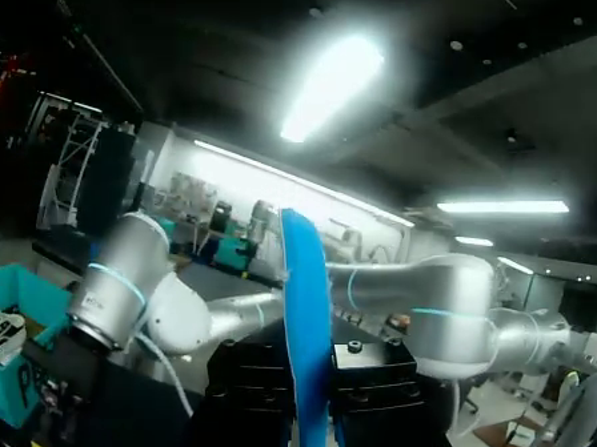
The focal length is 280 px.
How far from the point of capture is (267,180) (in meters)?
6.135

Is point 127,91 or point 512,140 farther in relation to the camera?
point 127,91

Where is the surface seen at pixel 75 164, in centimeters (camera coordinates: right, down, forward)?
(-320.6, -80.7, 302.2)

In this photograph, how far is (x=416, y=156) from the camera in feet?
13.910

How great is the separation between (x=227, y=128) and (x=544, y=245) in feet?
25.252

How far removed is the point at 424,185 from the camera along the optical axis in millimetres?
5328

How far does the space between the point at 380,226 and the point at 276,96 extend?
370.9 centimetres

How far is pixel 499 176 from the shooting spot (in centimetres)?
353.1

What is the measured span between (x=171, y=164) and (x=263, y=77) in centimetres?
347.4

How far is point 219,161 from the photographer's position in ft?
19.856

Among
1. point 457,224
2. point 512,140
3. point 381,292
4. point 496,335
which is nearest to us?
point 496,335

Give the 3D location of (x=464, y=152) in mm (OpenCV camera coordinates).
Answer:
(2255, -965, 3278)

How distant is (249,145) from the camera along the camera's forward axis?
5.981 m

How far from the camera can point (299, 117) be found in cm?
352.2

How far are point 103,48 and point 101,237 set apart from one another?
380.0cm

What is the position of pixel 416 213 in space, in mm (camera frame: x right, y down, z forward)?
(2616, -211, 5881)

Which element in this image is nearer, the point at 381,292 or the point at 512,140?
the point at 381,292

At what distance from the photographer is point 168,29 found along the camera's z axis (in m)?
2.764

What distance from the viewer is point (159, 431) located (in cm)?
44.6

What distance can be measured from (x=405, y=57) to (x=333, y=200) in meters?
4.043

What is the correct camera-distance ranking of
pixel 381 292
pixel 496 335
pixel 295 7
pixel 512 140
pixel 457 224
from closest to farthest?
pixel 496 335, pixel 381 292, pixel 295 7, pixel 512 140, pixel 457 224

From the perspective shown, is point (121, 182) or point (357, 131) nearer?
point (121, 182)

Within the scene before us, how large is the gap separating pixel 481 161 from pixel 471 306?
397.3 cm
